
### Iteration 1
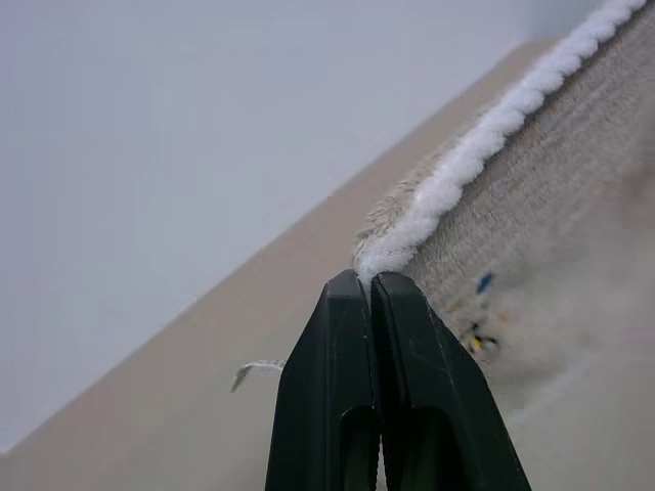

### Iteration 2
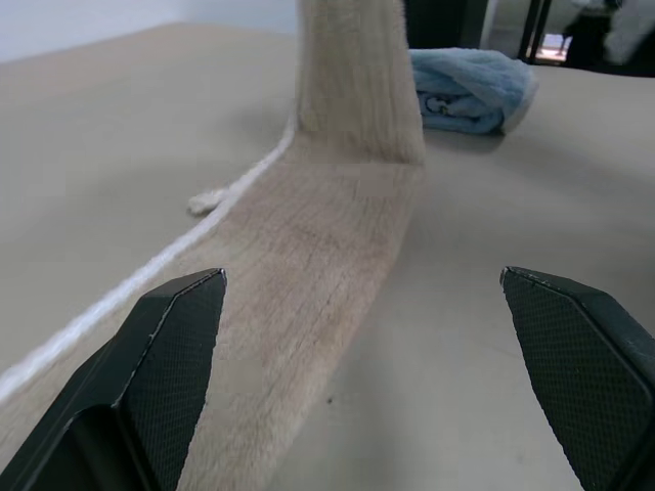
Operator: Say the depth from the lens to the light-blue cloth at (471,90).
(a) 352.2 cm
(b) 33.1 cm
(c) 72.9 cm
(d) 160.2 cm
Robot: b
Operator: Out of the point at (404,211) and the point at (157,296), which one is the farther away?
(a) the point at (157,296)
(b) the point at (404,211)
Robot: b
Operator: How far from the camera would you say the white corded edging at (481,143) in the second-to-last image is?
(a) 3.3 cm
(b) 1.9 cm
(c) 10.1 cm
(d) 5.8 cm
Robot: c
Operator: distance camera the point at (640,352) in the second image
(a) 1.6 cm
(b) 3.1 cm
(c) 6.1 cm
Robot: c
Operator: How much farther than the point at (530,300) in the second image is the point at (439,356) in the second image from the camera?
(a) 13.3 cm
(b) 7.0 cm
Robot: b
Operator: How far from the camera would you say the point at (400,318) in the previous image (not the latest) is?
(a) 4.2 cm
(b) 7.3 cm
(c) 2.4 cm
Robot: b
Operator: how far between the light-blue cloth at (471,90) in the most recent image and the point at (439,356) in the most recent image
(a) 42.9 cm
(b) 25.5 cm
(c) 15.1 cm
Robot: b
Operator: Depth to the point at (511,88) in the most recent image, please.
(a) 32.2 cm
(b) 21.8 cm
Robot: a
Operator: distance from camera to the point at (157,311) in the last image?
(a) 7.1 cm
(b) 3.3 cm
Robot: a
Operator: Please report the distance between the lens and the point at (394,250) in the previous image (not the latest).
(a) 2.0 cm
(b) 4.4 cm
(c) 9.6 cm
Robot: c
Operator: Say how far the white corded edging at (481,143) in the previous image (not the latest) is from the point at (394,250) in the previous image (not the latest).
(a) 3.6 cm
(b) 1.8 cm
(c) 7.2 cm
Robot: a
